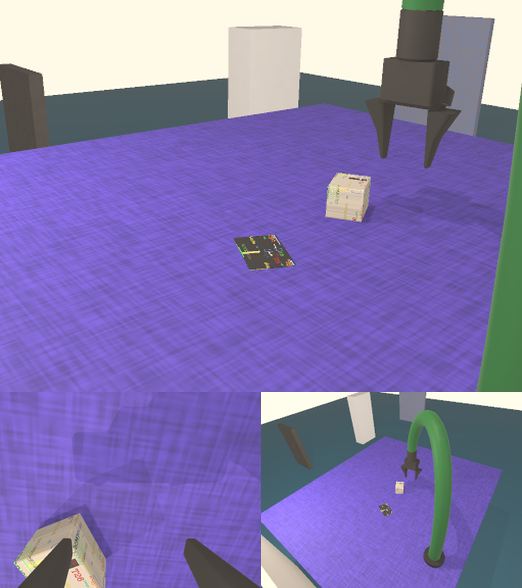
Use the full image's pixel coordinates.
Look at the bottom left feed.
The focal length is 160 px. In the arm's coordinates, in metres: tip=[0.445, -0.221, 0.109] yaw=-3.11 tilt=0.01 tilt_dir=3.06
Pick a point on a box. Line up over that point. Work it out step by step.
Box: pixel (83, 555)
Where the gripper would land: (120, 496)
Offset right in the picture ≈ -0.032 m
Offset up in the picture ≈ -0.037 m
Picture right, in the arm's axes = (cos(yaw), sin(yaw)) = (cos(-3.11), sin(-3.11)) = (-1.000, -0.032)
Picture up, in the arm's axes = (-sin(yaw), cos(yaw)) = (0.032, -1.000)
Move = offset right * picture right + offset up * picture up = -0.032 * (-1.000, -0.032) + (-0.037) * (0.032, -1.000) = (0.031, 0.038) m
Target = tip + move = (0.445, -0.221) + (0.031, 0.038) = (0.476, -0.183) m
Length of the move = sqrt(0.031^2 + 0.038^2) = 0.049 m
Lined up already (within 0.02 m)? 0.049 >= 0.02, so no
